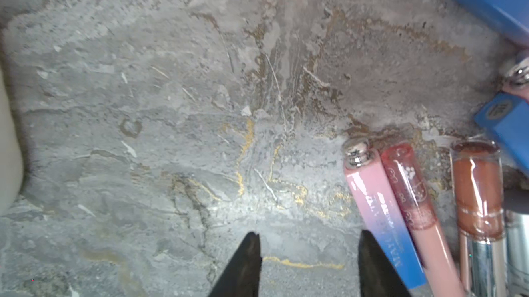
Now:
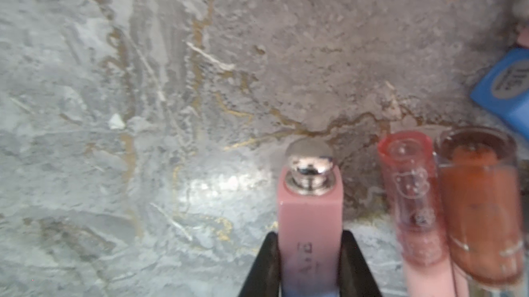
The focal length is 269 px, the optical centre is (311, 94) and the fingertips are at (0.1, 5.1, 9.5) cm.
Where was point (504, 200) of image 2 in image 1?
[492, 181]
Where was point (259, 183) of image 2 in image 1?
[331, 163]
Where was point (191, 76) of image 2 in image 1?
[301, 87]
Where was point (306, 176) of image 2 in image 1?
[355, 156]
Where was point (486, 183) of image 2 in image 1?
[480, 169]
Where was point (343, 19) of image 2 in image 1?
[399, 64]
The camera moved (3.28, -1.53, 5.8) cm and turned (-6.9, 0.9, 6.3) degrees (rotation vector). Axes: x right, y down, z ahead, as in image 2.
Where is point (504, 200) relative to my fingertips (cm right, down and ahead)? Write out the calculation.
In image 1: (492, 181)
Lens distortion: small
Without the rotation = (492, 181) rotated by (6.9, -0.9, -6.3) degrees = (488, 127)
Disparity in y = 127 - 200 = -73 px
Pixels from centre = 127 - 94 = 33 px
Depth = (focal length · move down - pixels from centre · move ahead) / disparity = (269 · (-1.53) - 33 · 5.8) / (-73) = (-411.57 - 191.4) / (-73) = -602.97 / (-73) = 8.3 cm
Right of the camera ≈ 6.0 cm
Down from the camera ≈ 3.1 cm
From the fingertips = (right, down, depth) - fingertips = (6.0, 3.1, 8.3) - (0.1, 5.1, 9.5) = (5.9, -2.0, -1.2) cm
Between the fingers? no
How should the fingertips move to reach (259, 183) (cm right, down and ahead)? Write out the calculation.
In image 1: (331, 163)
Lens distortion: small
Without the rotation = (331, 163) rotated by (6.9, -0.9, -6.3) degrees = (332, 127)
Disparity in x = 332 - 259 = 73 px
Pixels from centre = 332 - 311 = 21 px
Depth = (focal length · move right - pixels from centre · move ahead) / disparity = (269 · 3.28 - 21 · 5.8) / 73 = (882.32 - 121.8) / 73 = 760.52 / 73 = 10.4 cm
Right of the camera ≈ -2.0 cm
Down from the camera ≈ 3.2 cm
From the fingertips = (right, down, depth) - fingertips = (-2.0, 3.2, 10.4) - (0.1, 5.1, 9.5) = (-2.1, -1.9, 0.9) cm
Between the fingers? no
